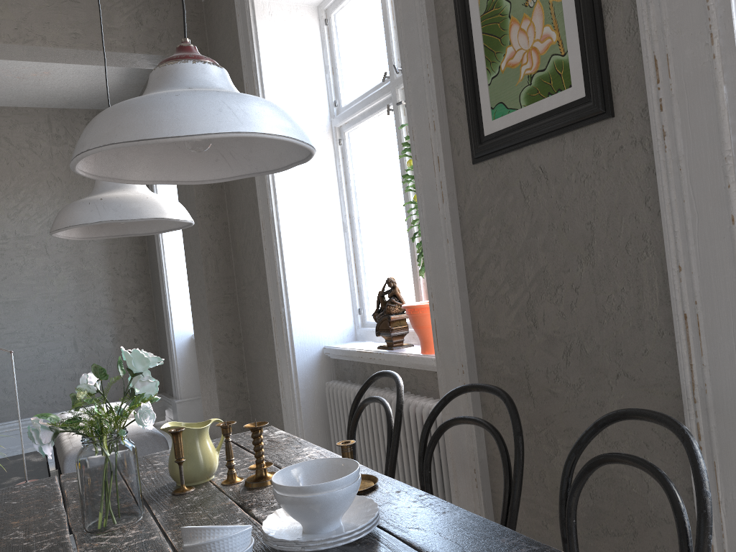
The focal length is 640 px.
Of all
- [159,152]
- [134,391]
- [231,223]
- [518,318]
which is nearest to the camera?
[159,152]

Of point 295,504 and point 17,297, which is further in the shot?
point 17,297

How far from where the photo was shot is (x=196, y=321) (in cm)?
431

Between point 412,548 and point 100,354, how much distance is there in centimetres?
607

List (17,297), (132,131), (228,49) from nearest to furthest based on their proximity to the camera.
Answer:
(132,131) < (228,49) < (17,297)

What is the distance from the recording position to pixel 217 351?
13.2 feet

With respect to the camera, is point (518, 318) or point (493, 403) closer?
point (518, 318)

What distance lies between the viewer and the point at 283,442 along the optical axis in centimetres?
213

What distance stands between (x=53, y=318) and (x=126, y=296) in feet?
2.30

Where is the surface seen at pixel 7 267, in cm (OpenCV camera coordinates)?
(-372, -9, 610)

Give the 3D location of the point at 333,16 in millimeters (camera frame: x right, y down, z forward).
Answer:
(-339, -1428, 3498)

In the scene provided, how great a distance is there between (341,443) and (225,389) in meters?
2.66

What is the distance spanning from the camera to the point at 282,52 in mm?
3399

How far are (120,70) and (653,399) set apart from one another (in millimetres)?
5521

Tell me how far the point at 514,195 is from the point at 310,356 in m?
1.91

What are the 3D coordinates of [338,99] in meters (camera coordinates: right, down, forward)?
(-0.31, -0.96, 3.48)

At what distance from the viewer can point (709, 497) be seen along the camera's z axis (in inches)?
41.6

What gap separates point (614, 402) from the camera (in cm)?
154

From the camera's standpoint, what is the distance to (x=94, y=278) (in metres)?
6.47

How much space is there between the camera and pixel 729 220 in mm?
1216

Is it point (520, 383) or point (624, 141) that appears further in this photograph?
point (520, 383)

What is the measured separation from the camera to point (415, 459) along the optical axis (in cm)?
259

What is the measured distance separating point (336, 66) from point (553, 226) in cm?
221
